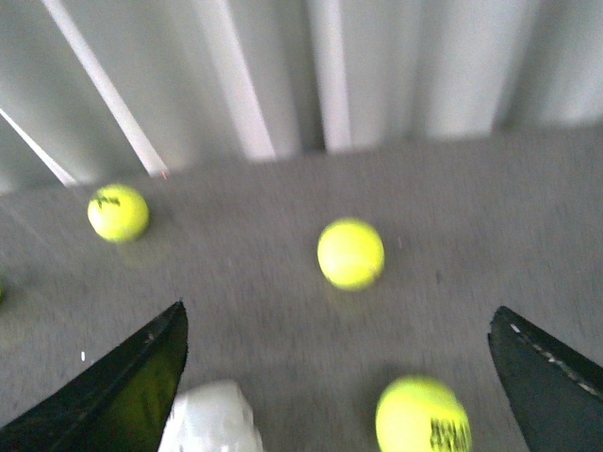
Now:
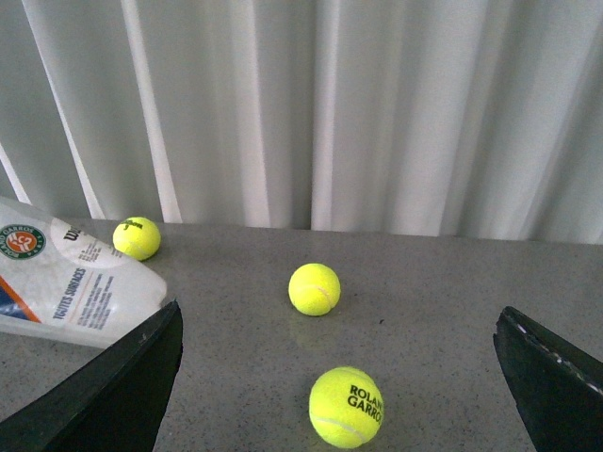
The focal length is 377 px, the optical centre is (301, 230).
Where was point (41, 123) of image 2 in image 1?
out of view
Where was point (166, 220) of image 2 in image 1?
[149, 170]
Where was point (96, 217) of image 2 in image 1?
[67, 184]
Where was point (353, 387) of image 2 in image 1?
[434, 420]
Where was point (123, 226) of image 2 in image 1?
[97, 204]
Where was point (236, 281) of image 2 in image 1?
[251, 244]
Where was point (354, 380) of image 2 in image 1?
[433, 408]
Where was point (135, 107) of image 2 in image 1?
[56, 34]
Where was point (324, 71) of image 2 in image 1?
out of view
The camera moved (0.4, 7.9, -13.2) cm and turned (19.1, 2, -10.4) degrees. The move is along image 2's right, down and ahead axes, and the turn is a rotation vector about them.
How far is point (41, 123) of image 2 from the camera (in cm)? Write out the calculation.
In image 1: out of view, so can't triangulate
Estimated depth: about 65.7 cm
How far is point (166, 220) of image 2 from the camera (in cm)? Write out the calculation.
In image 1: (149, 170)
Lens distortion: small
Corrected for the turn = (149, 170) rotated by (-19.1, -2, 10.4) degrees = (137, 268)
Parallax in y = 268 - 220 = 48 px
Pixels from centre = 268 - 230 = 38 px
Depth = (focal length * move down - pixels from centre * move ahead) / parallax = (377 * 7.9 - 38 * (-13.2)) / 48 = (2978.3 - (-501.6)) / 48 = 3479.9 / 48 = 72.5 cm
